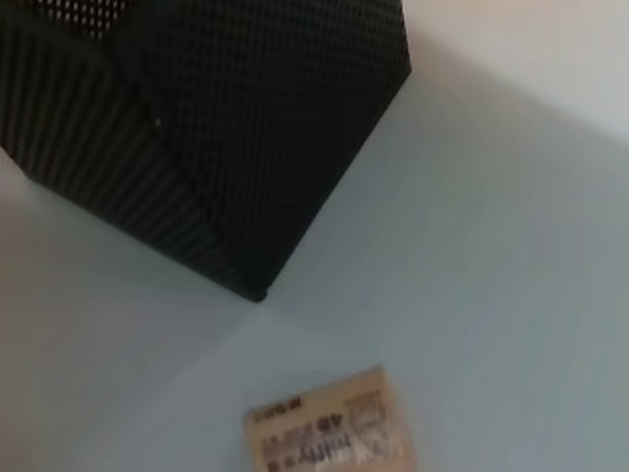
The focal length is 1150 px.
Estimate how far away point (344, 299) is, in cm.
26.5
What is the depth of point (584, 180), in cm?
27.3
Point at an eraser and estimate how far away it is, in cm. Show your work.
Pixel: (327, 446)
Endpoints: (255, 470), (402, 421)
Size in pixels = sqrt((402 - 255)^2 + (470 - 421)^2) = 155 px
Real size ≈ 3.2 cm
Distance = focal length * real size / size in pixels = 1150 * 3.2 / 155 = 23.7 cm
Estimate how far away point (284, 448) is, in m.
0.239
